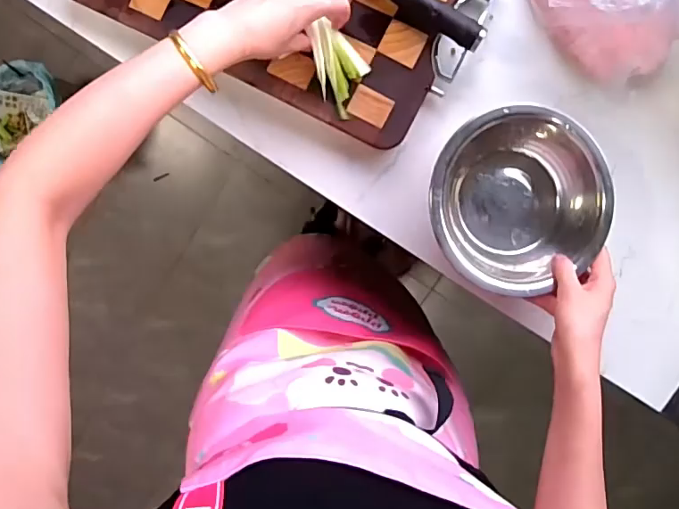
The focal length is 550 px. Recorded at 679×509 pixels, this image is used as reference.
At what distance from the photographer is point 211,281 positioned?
1.351 m

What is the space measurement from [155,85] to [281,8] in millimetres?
140

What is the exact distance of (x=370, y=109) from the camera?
1.701 ft

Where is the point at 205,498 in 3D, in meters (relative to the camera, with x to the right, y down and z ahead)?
(-0.062, 0.118, 0.238)

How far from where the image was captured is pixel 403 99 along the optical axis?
20.46 inches

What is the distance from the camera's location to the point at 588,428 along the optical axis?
0.416 meters

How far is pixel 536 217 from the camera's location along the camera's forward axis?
54.9 centimetres

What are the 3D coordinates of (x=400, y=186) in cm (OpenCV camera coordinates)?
(6.2, -7.0, 56.0)

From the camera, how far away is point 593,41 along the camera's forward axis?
480mm

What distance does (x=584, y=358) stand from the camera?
428mm

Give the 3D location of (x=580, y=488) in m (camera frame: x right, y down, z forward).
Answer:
(0.201, 0.203, 0.402)

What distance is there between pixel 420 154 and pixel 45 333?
1.335 feet

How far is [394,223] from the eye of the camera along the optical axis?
563 mm

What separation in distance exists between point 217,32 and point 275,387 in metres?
0.308

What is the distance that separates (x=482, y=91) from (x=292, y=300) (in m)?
0.339

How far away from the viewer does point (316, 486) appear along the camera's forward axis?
9.99 inches
